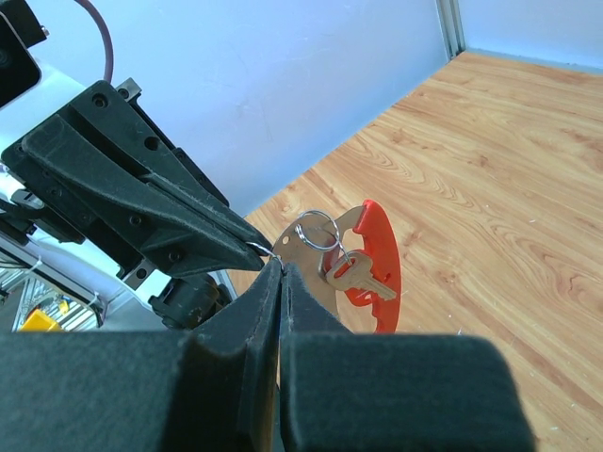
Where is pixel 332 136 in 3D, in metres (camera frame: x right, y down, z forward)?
(0.079, -0.206, 0.862)

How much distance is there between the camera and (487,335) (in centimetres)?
42.2

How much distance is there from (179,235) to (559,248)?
0.466 metres

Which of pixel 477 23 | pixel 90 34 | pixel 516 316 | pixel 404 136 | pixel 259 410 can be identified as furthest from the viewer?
pixel 477 23

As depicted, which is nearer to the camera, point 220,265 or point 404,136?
point 220,265

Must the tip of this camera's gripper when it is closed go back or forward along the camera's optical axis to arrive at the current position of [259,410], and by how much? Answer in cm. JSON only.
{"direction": "back", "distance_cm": 8.1}

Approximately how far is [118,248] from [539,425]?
15.98 inches

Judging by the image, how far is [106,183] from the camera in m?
0.170

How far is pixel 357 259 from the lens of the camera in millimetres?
195

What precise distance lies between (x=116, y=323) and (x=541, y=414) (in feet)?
2.461

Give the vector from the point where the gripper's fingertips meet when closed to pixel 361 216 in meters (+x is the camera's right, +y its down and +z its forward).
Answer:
(0.040, -0.024, 0.046)

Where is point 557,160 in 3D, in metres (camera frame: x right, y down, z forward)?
(0.378, -0.092, 0.530)

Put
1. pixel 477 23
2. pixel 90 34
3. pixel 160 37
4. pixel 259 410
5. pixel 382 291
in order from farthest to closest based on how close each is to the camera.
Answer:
pixel 477 23
pixel 160 37
pixel 90 34
pixel 382 291
pixel 259 410

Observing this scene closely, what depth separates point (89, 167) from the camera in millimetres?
169

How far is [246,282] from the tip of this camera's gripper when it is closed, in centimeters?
53.1

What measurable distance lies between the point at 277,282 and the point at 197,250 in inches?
3.41

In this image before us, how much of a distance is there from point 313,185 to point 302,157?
0.408 feet

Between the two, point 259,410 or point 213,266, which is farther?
point 213,266

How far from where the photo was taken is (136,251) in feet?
0.707

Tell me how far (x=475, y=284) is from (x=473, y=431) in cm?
49.2

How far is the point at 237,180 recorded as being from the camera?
0.819 m

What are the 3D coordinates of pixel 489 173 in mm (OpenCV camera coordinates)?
(299, -78, 571)

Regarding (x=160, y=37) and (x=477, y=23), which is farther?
(x=477, y=23)

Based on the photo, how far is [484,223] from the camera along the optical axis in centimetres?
51.9

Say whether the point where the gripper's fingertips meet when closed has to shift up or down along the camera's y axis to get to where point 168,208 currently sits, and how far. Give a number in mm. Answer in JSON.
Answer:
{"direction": "up", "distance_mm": 26}

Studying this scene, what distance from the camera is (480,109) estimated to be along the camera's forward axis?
0.675 m

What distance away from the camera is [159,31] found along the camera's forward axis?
2.035 ft
